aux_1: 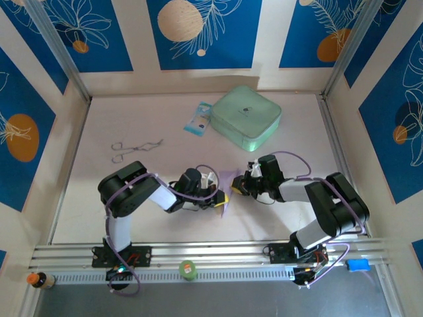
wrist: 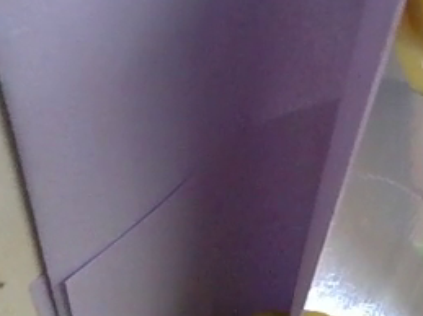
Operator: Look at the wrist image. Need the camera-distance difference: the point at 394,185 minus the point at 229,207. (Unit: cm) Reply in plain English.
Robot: Something like 8.4cm.
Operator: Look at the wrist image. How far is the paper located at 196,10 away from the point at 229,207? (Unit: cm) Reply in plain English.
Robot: They're about 2.9cm apart.
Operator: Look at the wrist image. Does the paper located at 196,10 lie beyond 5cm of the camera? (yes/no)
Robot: yes
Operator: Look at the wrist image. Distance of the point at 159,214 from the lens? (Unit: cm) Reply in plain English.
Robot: Looks like 7.7cm.
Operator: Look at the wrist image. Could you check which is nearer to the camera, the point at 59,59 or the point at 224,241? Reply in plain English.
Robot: It's the point at 59,59.
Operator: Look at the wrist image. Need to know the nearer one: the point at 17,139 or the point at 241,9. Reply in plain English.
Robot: The closer one is the point at 17,139.
